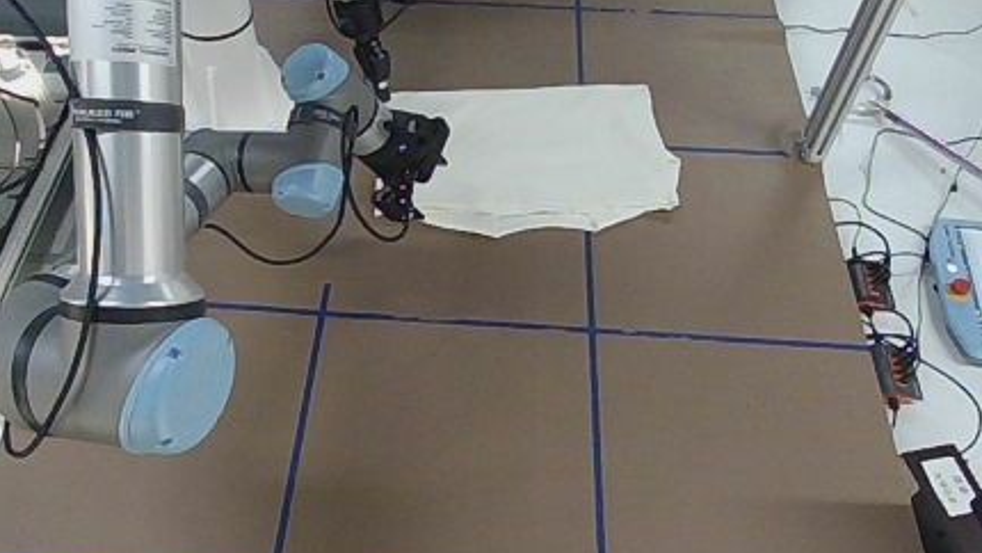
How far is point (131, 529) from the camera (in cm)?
105.6
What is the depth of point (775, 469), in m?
1.106
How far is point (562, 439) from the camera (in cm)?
112.9
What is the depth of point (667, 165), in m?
1.412
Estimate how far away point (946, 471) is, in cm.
114.3
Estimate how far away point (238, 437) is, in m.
1.130
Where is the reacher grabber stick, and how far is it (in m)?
(868, 106), 1.661 m
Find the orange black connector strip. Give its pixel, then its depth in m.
(896, 357), 1.274 m
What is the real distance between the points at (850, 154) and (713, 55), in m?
0.318
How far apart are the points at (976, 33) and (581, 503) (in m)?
1.504
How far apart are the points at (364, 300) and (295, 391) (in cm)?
18.2
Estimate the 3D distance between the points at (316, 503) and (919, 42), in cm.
162.0
